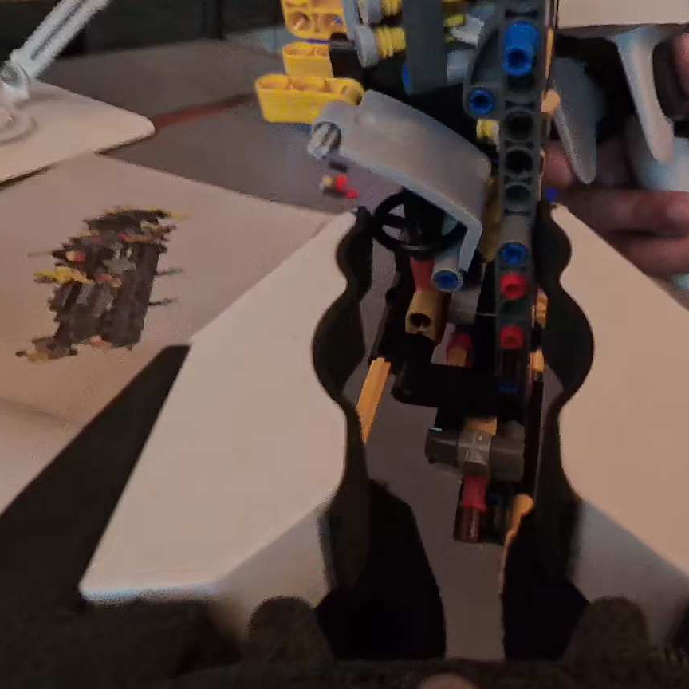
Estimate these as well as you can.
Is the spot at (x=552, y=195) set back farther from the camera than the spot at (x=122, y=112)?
No.
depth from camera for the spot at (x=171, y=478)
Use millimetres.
80
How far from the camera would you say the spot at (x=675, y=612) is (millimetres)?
62
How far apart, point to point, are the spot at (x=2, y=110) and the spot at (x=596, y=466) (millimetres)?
557
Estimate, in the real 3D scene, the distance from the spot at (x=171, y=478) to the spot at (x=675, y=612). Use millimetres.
56
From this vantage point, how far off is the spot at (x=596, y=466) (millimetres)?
73
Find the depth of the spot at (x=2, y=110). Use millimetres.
516
